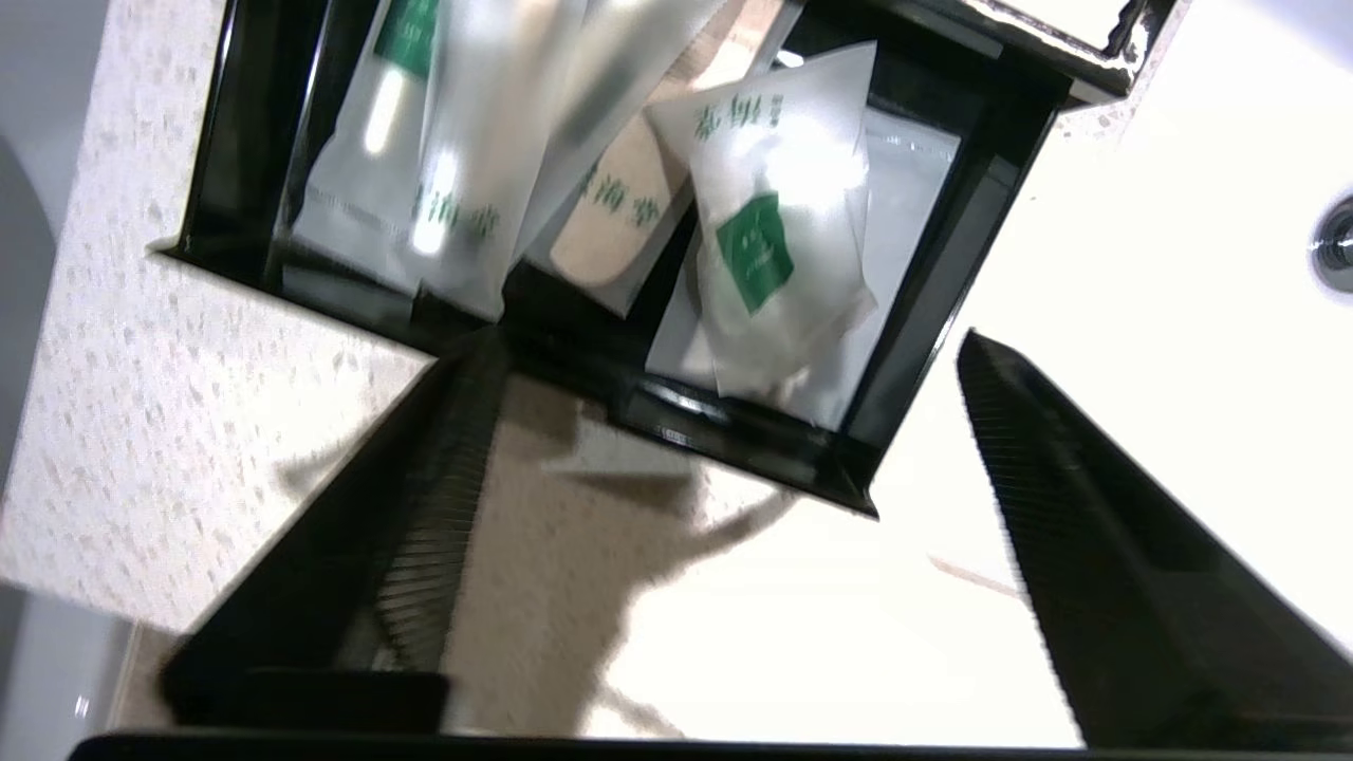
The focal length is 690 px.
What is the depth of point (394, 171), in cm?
20.2
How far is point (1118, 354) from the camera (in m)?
0.40
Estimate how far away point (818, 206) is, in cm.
19.0
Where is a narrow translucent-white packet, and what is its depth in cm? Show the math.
Position in the image: (763, 133)
Endpoints: (761, 76), (829, 344)
Apparent size = √((829 - 761)² + (344 - 76)²) = 276 px
True size ≈ 7.8 cm
Depth = focal length × true size / apparent size = 690 × 7.8 / 276 = 19.5 cm
